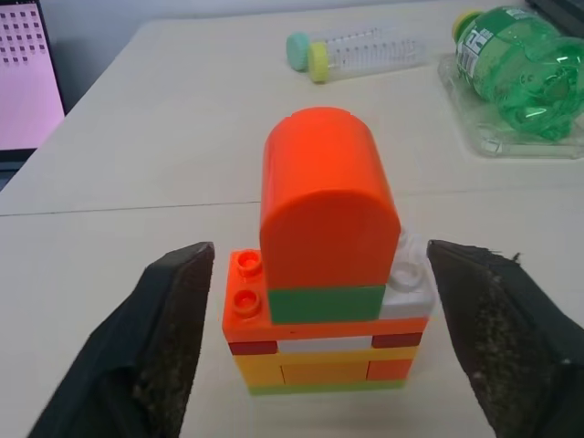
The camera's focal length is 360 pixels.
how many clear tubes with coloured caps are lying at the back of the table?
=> There are two clear tubes lying there.
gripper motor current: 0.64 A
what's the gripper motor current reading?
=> 0.64 A
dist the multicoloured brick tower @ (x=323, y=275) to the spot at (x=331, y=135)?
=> roughly 0.035 metres
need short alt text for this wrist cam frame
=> A gripper's two dark fingers on either side of a stack of colourful toy bricks on a pale table, with a plastic bottle and capped tubes behind.
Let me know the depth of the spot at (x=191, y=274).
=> roughly 0.084 metres
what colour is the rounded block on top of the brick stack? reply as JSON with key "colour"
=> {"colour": "orange"}
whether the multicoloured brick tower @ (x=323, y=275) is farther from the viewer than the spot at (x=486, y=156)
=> no
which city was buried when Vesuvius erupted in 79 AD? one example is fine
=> Pompeii was buried by the eruption of Vesuvius in 79 AD.
